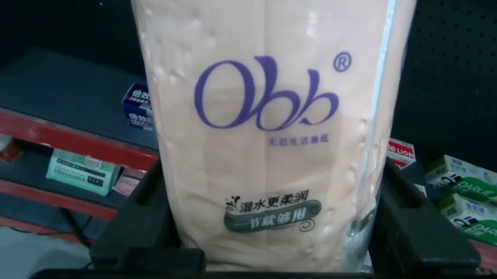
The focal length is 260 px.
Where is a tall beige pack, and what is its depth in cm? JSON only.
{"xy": [273, 70], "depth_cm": 5.6}
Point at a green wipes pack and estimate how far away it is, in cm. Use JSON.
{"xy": [76, 170], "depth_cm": 72.3}
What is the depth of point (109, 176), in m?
0.728
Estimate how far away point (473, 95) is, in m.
0.513
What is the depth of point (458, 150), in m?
0.547
